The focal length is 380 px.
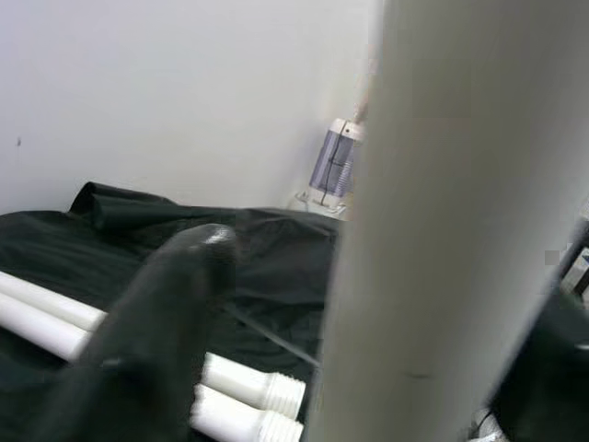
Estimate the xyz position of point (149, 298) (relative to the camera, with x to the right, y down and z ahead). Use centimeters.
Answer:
(-2.7, 1.5, 6.7)

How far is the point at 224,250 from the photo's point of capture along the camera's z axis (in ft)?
0.28

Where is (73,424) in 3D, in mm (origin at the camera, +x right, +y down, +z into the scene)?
(-35, 32, 57)

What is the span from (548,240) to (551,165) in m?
0.01

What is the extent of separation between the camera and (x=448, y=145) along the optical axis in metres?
0.04

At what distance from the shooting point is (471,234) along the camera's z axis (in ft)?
0.16

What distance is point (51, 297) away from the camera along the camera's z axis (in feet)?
1.54

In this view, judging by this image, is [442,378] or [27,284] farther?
[27,284]

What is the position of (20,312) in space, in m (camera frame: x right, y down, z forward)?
(-0.332, 0.113, 0.443)

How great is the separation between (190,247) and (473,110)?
60 millimetres

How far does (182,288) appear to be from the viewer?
0.234ft

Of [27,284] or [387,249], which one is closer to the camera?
[387,249]

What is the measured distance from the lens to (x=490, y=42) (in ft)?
0.13

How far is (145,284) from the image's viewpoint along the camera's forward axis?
2.76 inches

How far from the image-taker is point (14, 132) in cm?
50.2

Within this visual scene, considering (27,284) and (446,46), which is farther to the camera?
(27,284)

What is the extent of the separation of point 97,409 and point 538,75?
78 mm

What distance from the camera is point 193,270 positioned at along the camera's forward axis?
7.6 cm

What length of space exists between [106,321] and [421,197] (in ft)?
0.19

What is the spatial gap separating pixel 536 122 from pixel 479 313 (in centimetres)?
2.8
